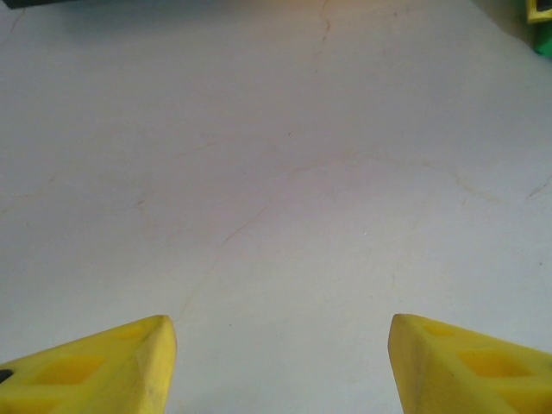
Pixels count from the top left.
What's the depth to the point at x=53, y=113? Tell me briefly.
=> 0.166 m.
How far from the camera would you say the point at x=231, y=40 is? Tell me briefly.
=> It's 0.186 m away.
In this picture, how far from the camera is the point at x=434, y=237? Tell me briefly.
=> Depth: 0.176 m.
